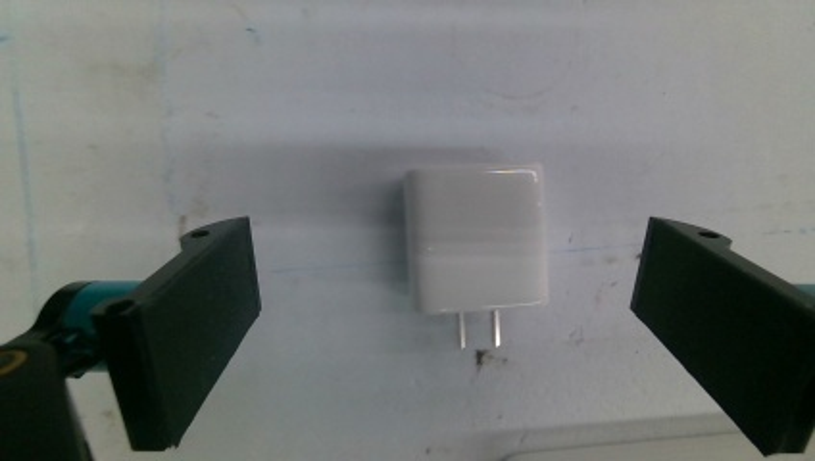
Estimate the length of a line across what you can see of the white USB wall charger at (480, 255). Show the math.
Physical size ≈ 4.6 cm
Edges: (408, 260), (547, 252)
Size in pixels = sqrt((547 - 408)^2 + (260 - 252)^2) = 139 px
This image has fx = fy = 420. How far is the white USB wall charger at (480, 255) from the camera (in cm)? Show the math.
Depth = focal length * physical size / size in pixels = 420 * 4.6 / 139 = 13.9 cm
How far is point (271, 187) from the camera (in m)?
0.159
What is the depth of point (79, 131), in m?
0.155
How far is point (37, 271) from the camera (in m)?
0.155
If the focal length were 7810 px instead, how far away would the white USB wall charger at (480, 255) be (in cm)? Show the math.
Depth = focal length * physical size / size in pixels = 7810 * 4.6 / 139 = 258.5 cm
